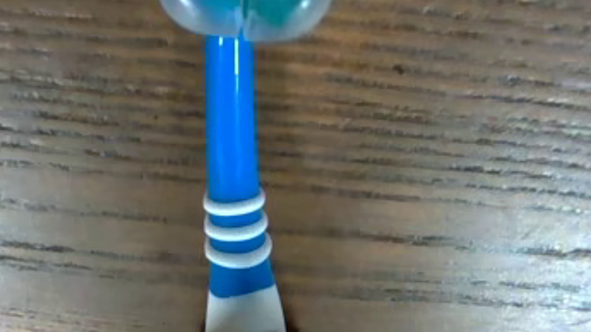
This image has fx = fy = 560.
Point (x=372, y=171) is 0 centimetres above the table.
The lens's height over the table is 7 centimetres.
